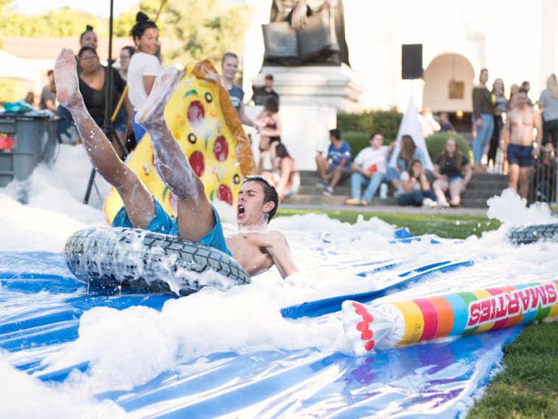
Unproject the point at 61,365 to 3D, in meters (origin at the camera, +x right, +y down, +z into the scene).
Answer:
(-0.80, 0.57, 3.11)

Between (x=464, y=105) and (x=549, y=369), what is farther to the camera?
(x=464, y=105)

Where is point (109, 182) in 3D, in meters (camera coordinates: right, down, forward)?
(-1.00, -0.16, 5.01)

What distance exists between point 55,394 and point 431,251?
17.1ft

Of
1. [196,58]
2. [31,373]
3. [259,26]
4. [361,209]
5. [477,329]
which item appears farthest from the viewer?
[196,58]

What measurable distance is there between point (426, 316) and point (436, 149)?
13.8 m

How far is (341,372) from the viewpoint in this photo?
3.34m

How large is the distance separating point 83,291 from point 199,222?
2.64ft

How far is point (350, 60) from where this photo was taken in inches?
1186

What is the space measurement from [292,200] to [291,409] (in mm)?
12789

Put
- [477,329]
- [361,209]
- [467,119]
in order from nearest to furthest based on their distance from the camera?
1. [477,329]
2. [361,209]
3. [467,119]

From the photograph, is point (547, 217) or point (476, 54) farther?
point (476, 54)

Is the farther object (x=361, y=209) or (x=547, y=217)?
(x=361, y=209)

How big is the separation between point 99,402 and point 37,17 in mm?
72646

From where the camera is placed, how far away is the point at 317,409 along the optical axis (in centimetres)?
291

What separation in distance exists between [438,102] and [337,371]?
3349 cm

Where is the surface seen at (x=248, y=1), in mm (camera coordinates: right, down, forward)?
(-1071, -7231, 29630)

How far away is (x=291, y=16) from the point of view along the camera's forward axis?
19546mm

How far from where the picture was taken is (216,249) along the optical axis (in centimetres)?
476

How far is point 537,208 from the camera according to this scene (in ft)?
30.7

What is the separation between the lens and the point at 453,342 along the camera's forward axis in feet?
12.9

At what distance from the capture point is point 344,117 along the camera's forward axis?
18.9 metres

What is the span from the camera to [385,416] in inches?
112
